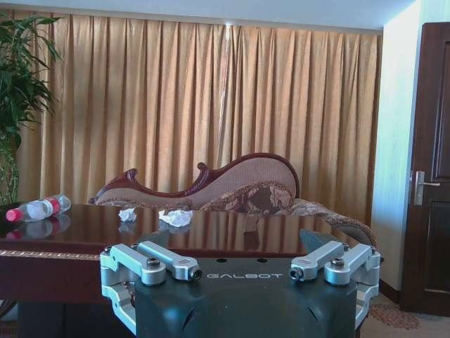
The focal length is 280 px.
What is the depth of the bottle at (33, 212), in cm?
84.0
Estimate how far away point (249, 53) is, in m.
2.788
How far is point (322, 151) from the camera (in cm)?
286.5
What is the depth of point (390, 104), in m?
2.253
